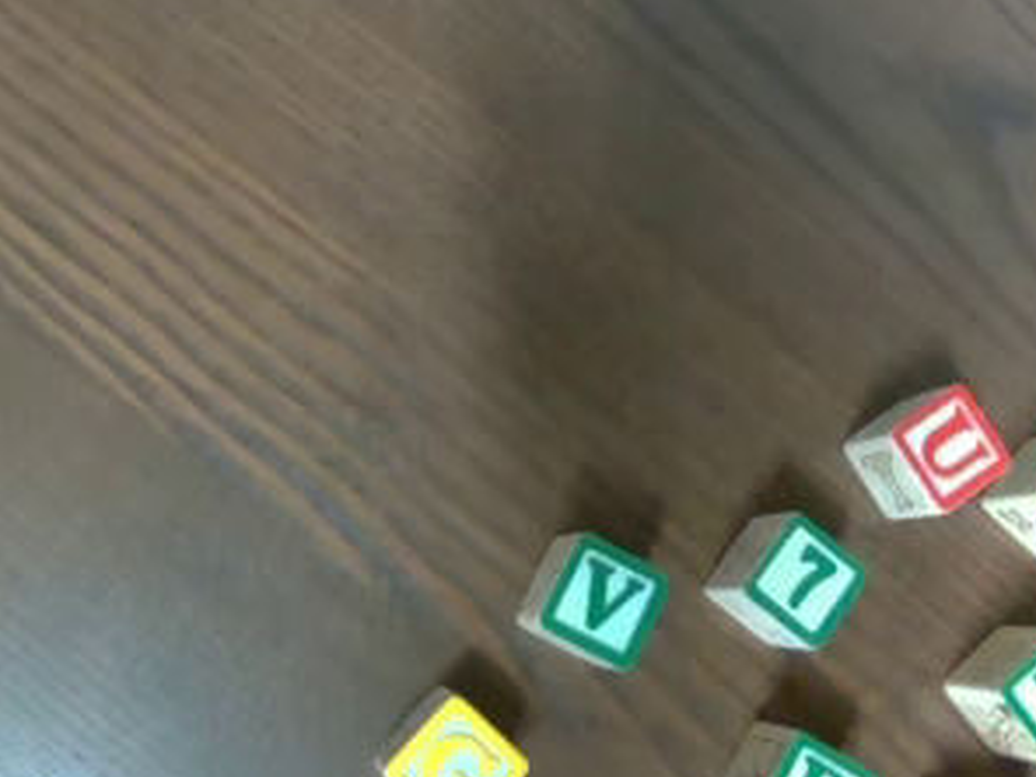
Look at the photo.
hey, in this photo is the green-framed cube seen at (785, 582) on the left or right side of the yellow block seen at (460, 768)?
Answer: right
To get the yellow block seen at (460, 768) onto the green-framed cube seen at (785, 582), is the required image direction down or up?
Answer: up
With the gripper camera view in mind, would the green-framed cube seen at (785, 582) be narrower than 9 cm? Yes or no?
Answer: Yes.
